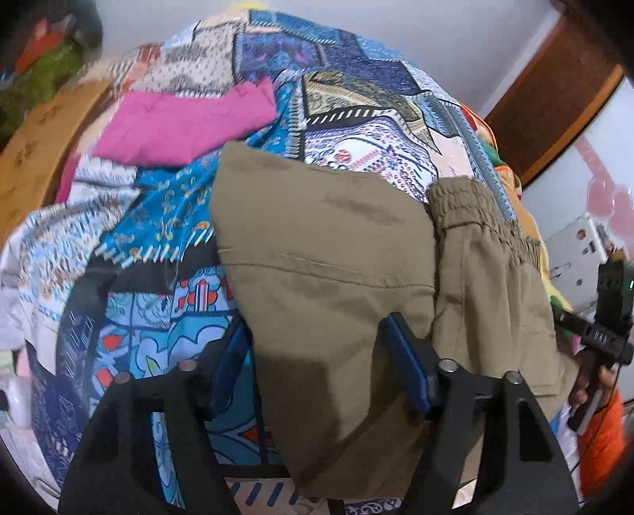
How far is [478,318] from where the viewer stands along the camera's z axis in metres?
0.10

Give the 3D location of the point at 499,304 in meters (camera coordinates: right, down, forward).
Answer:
(0.100, 0.027, 0.106)

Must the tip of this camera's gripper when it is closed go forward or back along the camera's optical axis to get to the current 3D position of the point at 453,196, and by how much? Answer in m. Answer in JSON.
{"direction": "forward", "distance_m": 0.022}

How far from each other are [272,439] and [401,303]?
0.308 feet

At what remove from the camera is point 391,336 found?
9.7 centimetres

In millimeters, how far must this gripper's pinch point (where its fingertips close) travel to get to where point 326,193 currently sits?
70

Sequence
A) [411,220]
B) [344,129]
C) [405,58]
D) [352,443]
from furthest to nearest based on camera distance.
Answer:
[405,58] > [344,129] > [411,220] > [352,443]

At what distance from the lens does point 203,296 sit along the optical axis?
129 mm

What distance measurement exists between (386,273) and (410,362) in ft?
0.17

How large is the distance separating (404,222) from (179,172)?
208mm

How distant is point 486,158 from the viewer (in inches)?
14.95

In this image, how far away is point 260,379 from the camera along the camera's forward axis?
0.10m

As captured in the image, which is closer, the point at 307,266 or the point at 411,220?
the point at 307,266

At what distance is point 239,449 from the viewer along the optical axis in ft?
0.28

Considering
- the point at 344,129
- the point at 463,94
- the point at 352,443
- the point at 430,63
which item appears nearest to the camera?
the point at 352,443

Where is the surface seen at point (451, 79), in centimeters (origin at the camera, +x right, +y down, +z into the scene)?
(106.7, -140.5, 134.3)

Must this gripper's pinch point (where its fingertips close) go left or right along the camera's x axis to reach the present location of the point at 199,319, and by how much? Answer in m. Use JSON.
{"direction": "left", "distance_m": 0.067}

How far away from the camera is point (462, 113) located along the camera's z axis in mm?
424

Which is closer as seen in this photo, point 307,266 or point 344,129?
point 307,266

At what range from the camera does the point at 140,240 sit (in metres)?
0.17

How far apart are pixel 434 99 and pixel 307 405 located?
554mm

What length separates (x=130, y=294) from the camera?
0.510 feet

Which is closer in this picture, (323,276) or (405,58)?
(323,276)

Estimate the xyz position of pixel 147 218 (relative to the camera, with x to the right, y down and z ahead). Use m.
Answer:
(-0.160, -0.034, 0.186)

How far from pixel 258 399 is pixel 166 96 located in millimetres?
418

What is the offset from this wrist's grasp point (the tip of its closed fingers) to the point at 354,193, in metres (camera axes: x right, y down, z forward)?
(0.021, -0.071, 0.008)

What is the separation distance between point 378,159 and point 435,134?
25.2 centimetres
